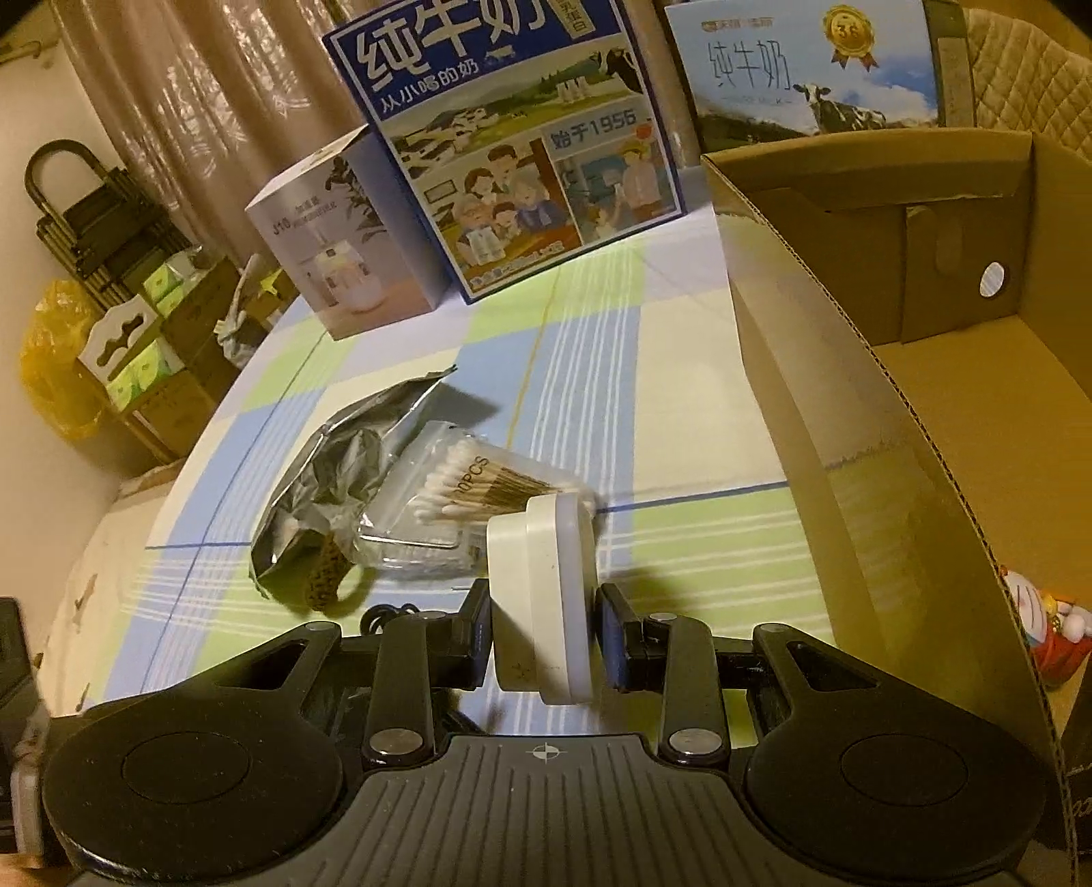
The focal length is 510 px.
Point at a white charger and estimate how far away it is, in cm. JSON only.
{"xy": [544, 580], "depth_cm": 12.8}
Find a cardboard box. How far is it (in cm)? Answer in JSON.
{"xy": [953, 426], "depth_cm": 19.8}
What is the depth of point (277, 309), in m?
0.987
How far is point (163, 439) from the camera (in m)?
1.128
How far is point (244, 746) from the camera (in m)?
0.050
